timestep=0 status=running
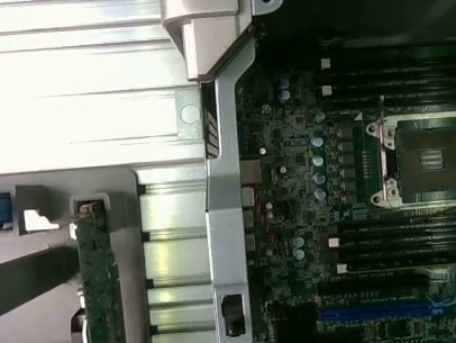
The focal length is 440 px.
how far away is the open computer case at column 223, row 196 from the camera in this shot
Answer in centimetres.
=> 20.9 cm
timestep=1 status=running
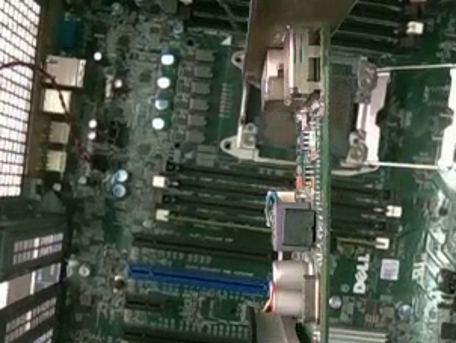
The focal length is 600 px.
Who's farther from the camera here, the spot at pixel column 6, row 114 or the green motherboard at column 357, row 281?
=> The green motherboard at column 357, row 281
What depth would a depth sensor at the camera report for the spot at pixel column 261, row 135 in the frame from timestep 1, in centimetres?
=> 38.6 cm
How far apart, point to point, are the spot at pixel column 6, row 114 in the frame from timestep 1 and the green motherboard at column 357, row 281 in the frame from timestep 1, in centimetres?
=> 23.4 cm
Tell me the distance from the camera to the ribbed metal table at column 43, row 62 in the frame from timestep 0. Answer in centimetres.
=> 38.5 cm
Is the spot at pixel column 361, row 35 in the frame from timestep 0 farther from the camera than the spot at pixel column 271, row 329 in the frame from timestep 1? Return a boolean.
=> True
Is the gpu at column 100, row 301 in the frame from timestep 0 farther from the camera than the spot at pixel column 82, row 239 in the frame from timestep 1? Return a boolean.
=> False
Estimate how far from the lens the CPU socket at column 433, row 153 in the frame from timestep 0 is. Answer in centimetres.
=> 33.9 cm
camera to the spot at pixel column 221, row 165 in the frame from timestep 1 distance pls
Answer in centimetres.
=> 38.7 cm
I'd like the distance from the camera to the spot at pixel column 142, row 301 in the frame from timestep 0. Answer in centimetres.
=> 37.3 cm
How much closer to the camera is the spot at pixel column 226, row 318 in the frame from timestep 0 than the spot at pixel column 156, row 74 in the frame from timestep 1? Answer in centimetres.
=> 18.8 cm
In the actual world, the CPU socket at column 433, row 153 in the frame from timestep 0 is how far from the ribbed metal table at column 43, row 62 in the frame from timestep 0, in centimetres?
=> 32.9 cm
